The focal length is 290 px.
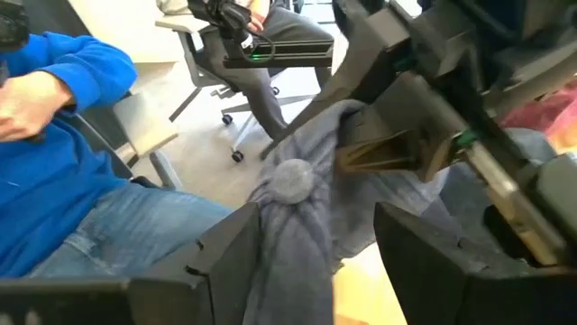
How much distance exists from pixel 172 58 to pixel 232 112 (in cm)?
158.0

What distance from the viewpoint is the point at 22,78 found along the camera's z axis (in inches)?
18.58

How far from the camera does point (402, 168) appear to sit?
0.133m

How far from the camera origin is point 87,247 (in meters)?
0.548

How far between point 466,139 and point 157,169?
34.69 inches

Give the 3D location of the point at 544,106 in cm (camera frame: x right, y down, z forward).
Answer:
(27.9, -6.1, 31.7)

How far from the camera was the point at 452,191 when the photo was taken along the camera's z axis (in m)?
0.259

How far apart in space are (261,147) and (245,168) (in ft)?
0.541

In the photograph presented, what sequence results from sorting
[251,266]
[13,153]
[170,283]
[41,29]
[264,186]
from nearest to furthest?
[170,283] < [251,266] < [264,186] < [13,153] < [41,29]

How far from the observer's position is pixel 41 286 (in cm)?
3.4

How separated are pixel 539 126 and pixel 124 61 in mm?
778

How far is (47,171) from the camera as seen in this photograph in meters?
0.556

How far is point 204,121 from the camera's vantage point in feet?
6.440

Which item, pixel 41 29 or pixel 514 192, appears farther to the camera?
pixel 41 29

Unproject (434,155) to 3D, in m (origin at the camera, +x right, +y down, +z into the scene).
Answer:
(0.057, -0.003, 0.115)

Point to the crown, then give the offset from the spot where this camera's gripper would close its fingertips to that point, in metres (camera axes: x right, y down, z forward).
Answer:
(290, 225), offset (-0.011, 0.003, -0.007)

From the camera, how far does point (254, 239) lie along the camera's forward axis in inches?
3.69

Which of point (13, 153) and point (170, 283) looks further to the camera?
point (13, 153)
